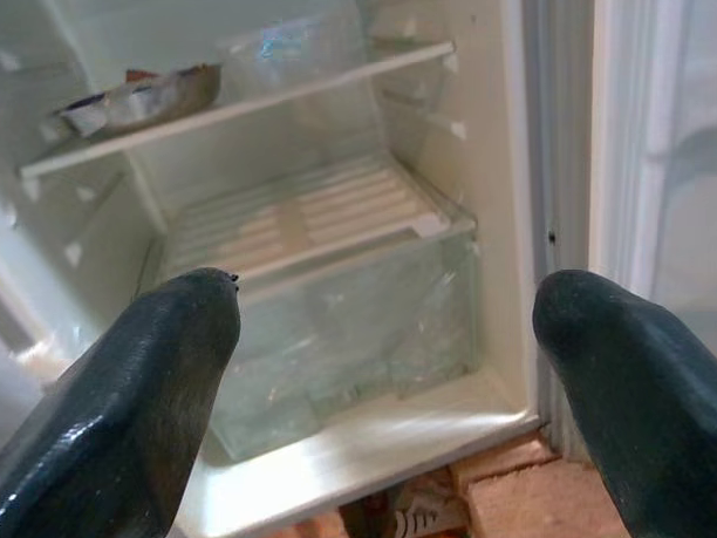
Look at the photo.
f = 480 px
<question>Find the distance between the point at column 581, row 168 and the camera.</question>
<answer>~14.1 in</answer>
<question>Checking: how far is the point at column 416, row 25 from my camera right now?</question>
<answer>~18.9 in</answer>
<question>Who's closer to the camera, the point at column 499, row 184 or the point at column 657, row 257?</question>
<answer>the point at column 657, row 257</answer>
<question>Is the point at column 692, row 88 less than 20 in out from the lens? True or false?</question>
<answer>true</answer>
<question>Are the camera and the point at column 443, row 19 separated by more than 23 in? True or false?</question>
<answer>false</answer>
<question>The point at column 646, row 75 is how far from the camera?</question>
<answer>~9.4 in</answer>
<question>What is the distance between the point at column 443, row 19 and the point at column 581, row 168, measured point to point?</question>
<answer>~7.3 in</answer>
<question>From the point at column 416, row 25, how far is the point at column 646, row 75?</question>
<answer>~11.6 in</answer>
